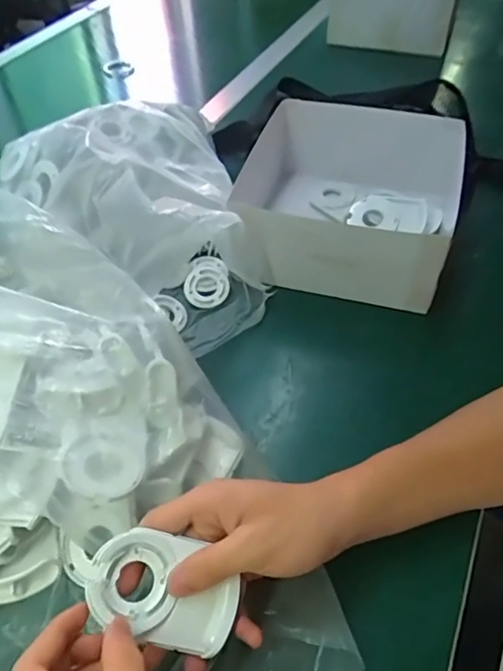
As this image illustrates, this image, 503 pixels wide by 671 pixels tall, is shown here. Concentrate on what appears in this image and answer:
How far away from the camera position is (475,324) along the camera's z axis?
525 mm

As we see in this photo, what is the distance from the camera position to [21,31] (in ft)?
5.47

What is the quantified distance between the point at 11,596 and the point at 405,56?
94.7 centimetres

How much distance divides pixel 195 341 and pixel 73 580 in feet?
0.72

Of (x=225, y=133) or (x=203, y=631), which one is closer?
(x=203, y=631)

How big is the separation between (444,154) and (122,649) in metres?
0.58

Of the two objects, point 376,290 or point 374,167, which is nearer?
point 376,290

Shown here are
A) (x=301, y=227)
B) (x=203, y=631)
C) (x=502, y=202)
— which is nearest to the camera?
(x=203, y=631)

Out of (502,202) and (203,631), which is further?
(502,202)

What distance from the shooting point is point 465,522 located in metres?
0.35

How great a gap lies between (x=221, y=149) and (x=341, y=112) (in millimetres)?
199

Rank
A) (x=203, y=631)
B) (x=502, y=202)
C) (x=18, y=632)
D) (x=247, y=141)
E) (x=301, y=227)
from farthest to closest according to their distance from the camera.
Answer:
(x=247, y=141), (x=502, y=202), (x=301, y=227), (x=18, y=632), (x=203, y=631)

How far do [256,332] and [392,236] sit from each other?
14.9cm

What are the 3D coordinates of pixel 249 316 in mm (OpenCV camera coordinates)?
(-2, -18, 496)

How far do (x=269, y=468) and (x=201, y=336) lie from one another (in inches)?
5.73

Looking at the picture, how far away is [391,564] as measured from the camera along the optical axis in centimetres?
34.9

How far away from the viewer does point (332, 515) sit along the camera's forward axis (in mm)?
300

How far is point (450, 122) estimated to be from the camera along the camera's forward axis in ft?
1.84

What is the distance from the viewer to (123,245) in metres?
0.46

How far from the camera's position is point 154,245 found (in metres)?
0.45

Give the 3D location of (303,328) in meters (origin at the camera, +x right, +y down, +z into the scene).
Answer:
(0.050, -0.007, 0.506)

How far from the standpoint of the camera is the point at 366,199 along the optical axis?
56.5 cm

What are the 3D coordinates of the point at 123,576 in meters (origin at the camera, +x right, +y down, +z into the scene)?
(-0.073, 0.139, 0.299)
